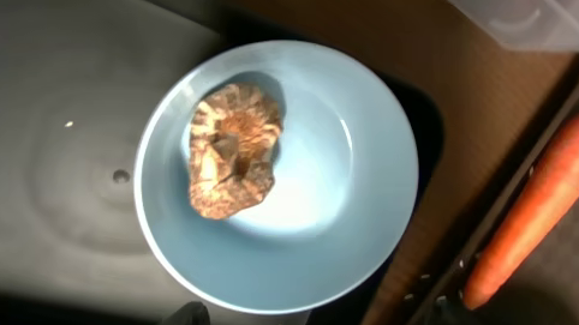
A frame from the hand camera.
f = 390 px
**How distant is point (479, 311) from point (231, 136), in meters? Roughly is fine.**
Roughly 0.21 meters.

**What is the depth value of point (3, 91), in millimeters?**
Roughly 184 millimeters.

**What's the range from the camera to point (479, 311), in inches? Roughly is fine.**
Roughly 10 inches.

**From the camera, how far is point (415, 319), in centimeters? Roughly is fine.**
Roughly 25 centimeters.

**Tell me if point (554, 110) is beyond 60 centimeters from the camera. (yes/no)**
No.

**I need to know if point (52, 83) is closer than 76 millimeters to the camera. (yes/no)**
No.

